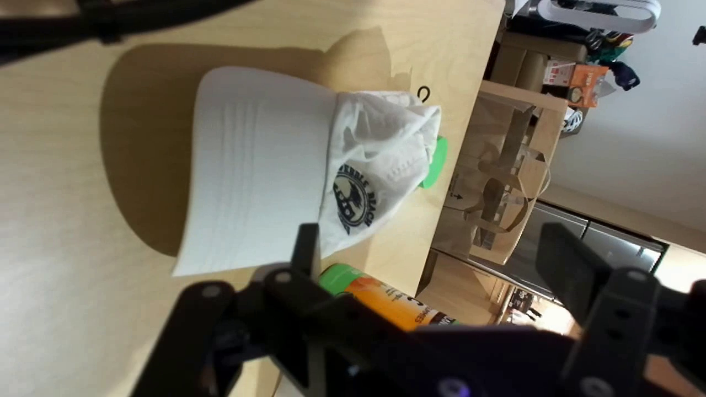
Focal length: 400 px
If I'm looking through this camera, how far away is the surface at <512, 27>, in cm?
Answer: Approximately 319.5 cm.
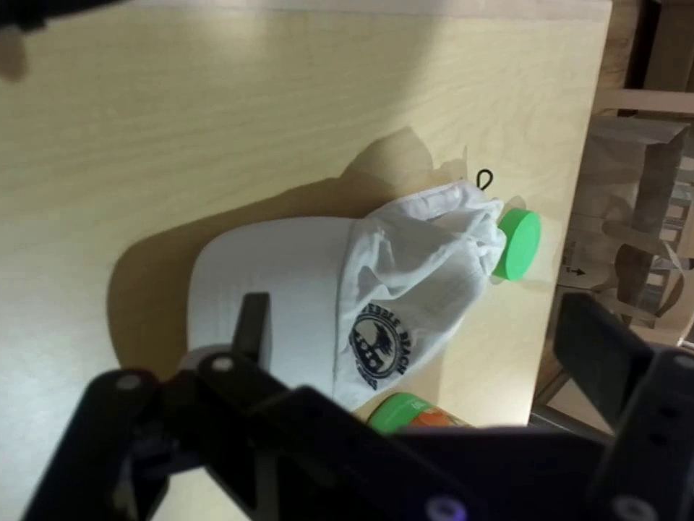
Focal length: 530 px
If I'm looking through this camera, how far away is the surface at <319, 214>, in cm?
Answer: Approximately 31.1 cm.
